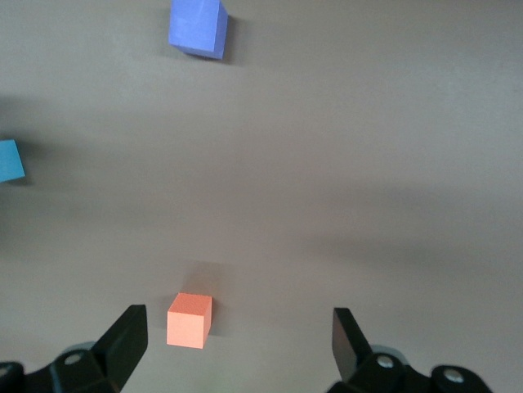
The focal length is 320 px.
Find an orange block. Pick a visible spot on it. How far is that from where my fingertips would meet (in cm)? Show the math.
Where the fingertips would meet: pixel (242, 313), depth: about 16.4 cm
Orange block: pixel (189, 321), depth: about 50.9 cm
Ahead = object depth - fingertip depth = 50.9 - 16.4 = 34.5 cm
Right of the fingertips: about -10.9 cm
Down from the fingertips: about 14.0 cm
Straight-line distance = sqrt(ahead^2 + right^2 + down^2) = sqrt(34.5^2 + (-10.9)^2 + 14.0^2) = 38.8 cm
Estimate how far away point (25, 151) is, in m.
0.508
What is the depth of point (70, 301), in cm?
58.0
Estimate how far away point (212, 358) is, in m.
0.598
